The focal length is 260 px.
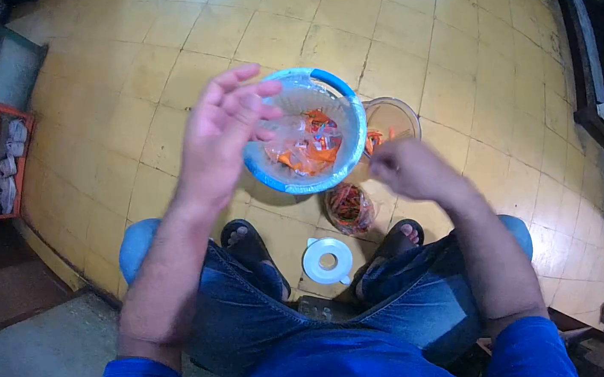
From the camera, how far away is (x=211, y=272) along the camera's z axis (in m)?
0.369

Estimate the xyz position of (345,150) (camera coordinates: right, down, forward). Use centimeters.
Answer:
(8.1, -7.2, 48.9)

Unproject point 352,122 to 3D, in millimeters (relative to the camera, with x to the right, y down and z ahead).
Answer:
(96, -125, 487)

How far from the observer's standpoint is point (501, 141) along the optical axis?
70.2 cm

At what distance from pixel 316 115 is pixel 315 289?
0.484 metres

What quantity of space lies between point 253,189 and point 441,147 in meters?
0.558

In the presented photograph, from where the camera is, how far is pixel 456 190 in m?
0.280

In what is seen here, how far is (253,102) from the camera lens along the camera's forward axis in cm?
21.2

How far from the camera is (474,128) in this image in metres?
0.694

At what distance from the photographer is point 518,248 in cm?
25.4

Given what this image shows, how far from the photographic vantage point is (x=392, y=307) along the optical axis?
1.391 ft

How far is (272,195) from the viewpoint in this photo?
2.381 ft

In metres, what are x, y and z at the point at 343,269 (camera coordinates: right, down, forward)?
(0.114, 0.224, 0.699)

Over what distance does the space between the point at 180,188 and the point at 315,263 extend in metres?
0.533

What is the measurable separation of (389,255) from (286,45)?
66.6cm

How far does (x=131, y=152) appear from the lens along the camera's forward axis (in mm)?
730
